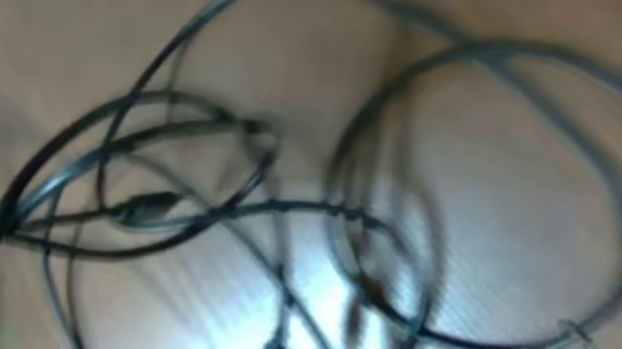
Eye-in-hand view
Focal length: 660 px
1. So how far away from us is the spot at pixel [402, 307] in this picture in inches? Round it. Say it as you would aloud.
eleven inches
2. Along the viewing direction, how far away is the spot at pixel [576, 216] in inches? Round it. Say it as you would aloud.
ten inches
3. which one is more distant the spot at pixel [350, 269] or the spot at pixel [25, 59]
the spot at pixel [25, 59]
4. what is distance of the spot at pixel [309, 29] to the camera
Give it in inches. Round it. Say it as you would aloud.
twelve inches
